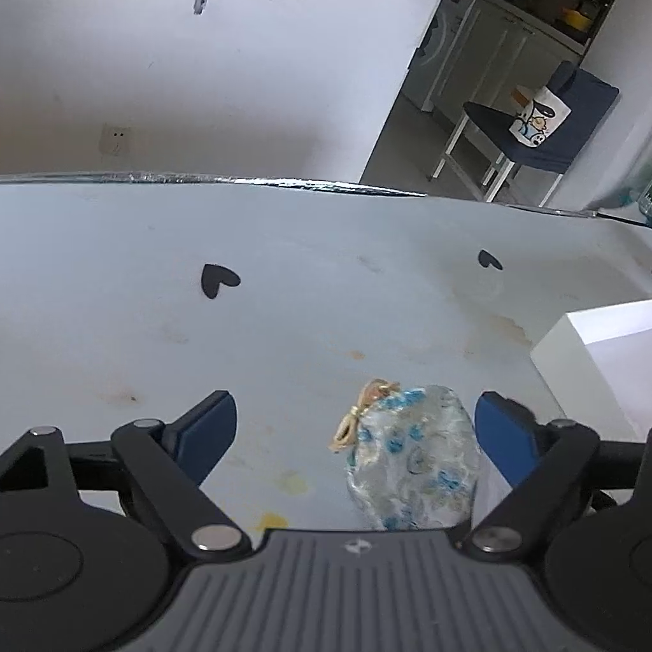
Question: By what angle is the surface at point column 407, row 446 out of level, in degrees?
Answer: 23

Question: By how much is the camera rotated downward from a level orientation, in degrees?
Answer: 46

